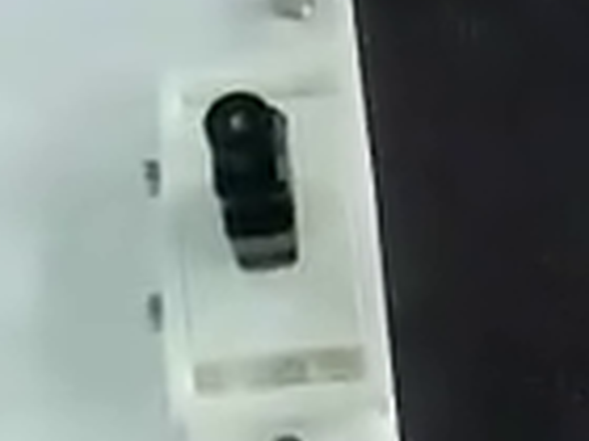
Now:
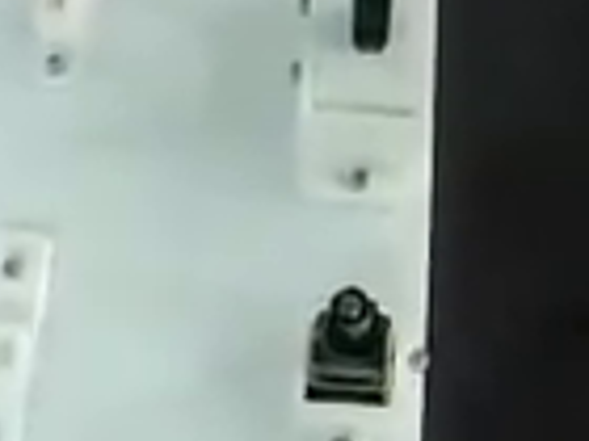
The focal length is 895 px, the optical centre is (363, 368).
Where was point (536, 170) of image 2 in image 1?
[553, 355]
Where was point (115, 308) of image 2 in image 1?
out of view
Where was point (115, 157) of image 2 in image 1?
out of view
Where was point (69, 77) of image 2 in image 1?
out of view
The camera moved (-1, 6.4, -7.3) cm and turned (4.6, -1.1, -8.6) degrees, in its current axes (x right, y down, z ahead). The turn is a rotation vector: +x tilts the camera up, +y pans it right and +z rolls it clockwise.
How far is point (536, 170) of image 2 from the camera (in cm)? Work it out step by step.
Match in image 1: (553, 355)
Lens distortion: too large to triangulate
Depth by eye ≈ 21.7 cm
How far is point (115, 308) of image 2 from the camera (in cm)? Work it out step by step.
Match in image 1: out of view, so can't triangulate
Depth by eye ≈ 19.4 cm
